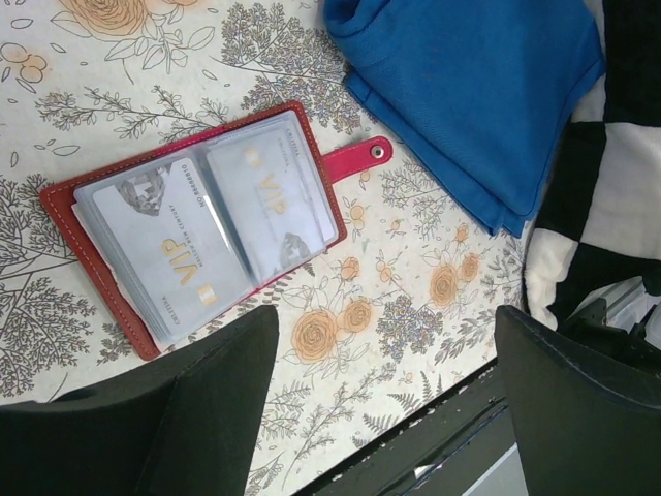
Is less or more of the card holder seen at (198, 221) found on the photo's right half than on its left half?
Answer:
less
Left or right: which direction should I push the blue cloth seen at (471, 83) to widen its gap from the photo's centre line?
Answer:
right
